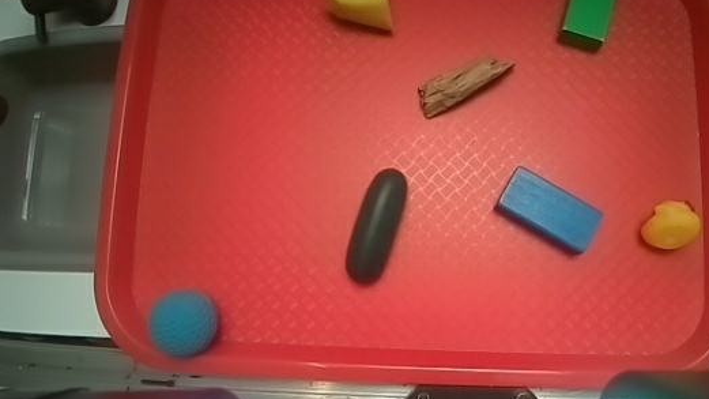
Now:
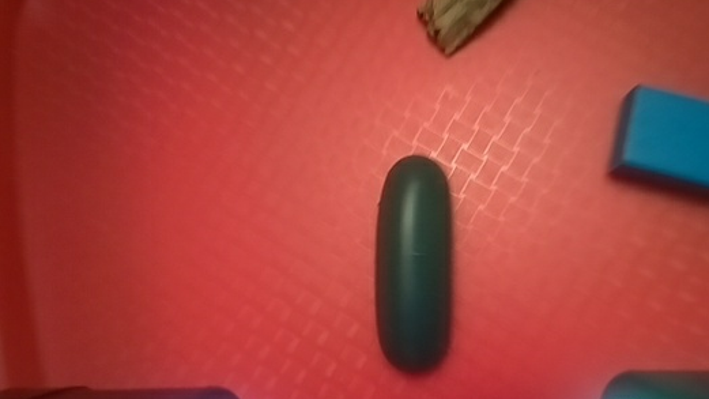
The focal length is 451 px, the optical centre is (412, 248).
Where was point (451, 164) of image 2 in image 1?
[411, 178]
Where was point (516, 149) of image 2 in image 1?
[448, 180]
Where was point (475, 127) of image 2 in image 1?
[430, 162]
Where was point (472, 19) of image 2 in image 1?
[446, 103]
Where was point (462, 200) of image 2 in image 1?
[410, 200]
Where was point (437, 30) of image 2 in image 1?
[425, 103]
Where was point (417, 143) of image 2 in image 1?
[396, 162]
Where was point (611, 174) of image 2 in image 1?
[494, 209]
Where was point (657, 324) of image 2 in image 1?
[495, 295]
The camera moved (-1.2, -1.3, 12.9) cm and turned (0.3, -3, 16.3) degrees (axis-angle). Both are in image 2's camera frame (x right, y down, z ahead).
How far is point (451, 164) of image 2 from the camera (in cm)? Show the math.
In image 1: (411, 178)
Lens distortion: small
Corrected for the turn = (411, 178) rotated by (-0.3, 3, -16.3) degrees = (415, 180)
Parallax in x = 415 - 451 = -36 px
Pixels from centre = 415 - 412 = 3 px
Depth = (focal length * move right - pixels from centre * move ahead) / parallax = (451 * (-1.2) - 3 * 12.9) / (-36) = (-541.2 - 38.7) / (-36) = -579.9 / (-36) = 16.1 cm
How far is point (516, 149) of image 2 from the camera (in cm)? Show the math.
In image 1: (448, 180)
Lens distortion: small
Corrected for the turn = (448, 180) rotated by (-0.3, 3, -16.3) degrees = (451, 171)
Parallax in x = 451 - 516 = -65 px
Pixels from centre = 451 - 412 = 39 px
Depth = (focal length * move right - pixels from centre * move ahead) / parallax = (451 * (-1.2) - 39 * 12.9) / (-65) = (-541.2 - 503.1) / (-65) = -1044.3 / (-65) = 16.1 cm
